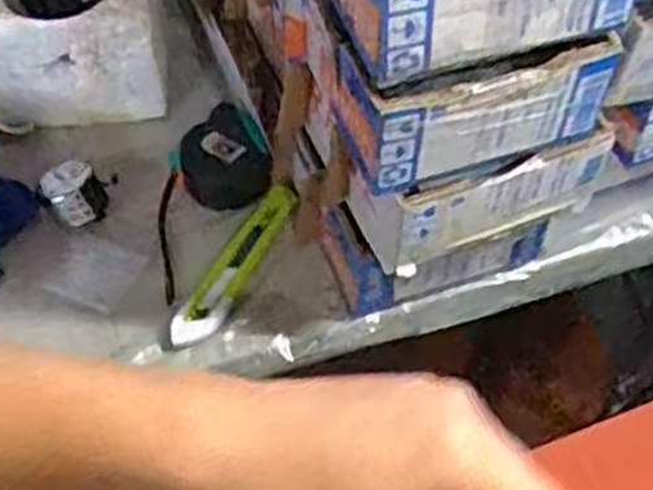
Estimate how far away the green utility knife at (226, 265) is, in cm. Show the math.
Edges: (293, 188), (178, 348)
Physical size across the view ~ 14.9 cm
Size in the image = sqrt((293 - 178)**2 + (348 - 188)**2) = 197 px
Focal length ~ 930 px
Distance = focal length * physical size / size in the image = 930 * 14.9 / 197 = 70.3 cm
